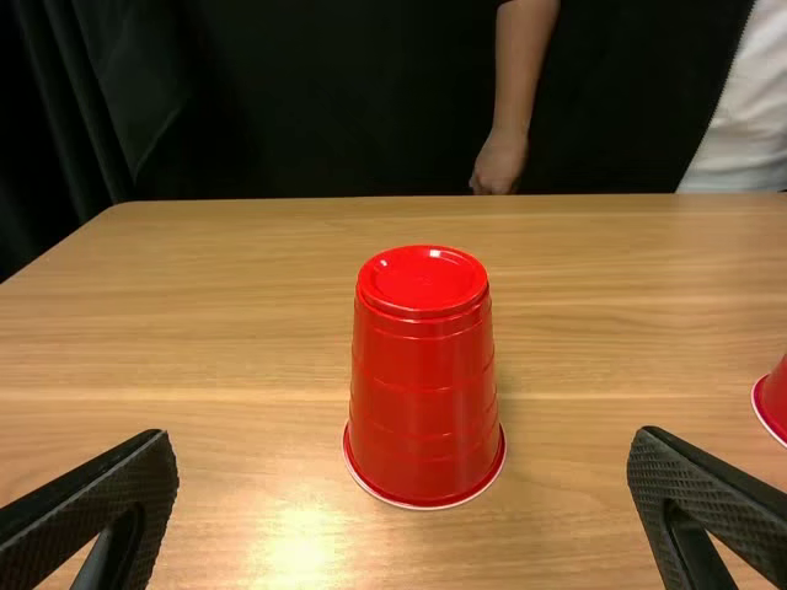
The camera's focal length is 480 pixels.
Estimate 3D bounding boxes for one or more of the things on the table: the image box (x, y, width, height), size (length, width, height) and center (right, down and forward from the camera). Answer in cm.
1. red plastic cup: [343, 246, 162, 263]; [7.2, 7.2, 11.4]; [1.5, 4.8, 24.7] cm

